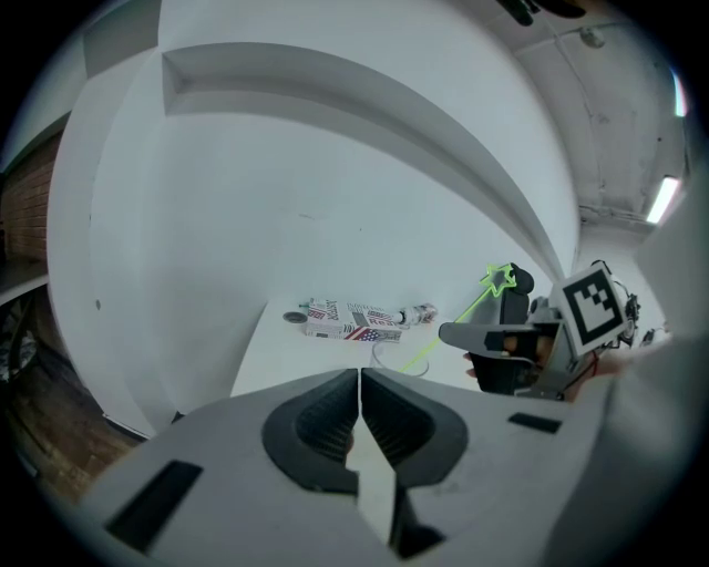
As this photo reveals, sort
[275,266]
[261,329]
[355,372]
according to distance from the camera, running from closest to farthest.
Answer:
[355,372], [261,329], [275,266]

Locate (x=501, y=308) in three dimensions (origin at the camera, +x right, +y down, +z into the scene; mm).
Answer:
(803, 138, 749)

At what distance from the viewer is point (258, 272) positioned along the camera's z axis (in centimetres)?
47.0

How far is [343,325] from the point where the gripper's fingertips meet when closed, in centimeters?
30.8

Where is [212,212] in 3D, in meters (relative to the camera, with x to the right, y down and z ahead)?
(-0.418, -0.208, 0.376)

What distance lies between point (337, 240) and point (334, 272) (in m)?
0.106

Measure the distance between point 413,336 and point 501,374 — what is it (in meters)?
0.373

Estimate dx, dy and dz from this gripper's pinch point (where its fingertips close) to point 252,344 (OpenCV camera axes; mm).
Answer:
(-219, 72, 187)

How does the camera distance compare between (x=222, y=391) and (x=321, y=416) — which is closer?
(x=321, y=416)

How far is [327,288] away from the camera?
55.5 centimetres

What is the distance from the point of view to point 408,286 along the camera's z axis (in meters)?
0.663

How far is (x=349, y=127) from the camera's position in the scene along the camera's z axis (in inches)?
16.89

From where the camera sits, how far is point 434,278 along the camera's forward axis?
702 millimetres

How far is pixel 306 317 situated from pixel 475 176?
38.63 inches

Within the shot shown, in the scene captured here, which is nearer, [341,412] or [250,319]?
[341,412]

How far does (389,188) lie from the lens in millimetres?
530

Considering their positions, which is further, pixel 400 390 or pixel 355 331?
pixel 355 331

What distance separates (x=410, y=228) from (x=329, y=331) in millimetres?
467

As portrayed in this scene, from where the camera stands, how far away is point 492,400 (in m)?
0.051

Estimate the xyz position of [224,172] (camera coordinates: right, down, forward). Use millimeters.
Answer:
(-381, -323, 356)

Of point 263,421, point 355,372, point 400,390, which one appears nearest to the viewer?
point 263,421

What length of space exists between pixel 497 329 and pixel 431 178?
0.658 metres

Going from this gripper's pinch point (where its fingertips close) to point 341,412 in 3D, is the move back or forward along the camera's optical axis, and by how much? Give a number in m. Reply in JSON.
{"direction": "back", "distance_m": 0.030}

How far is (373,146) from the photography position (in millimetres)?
471

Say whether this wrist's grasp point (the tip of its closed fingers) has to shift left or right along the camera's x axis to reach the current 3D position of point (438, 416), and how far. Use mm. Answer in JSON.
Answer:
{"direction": "right", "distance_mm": 23}

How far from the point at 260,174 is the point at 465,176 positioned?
33.06 inches

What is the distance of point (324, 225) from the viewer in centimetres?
49.8
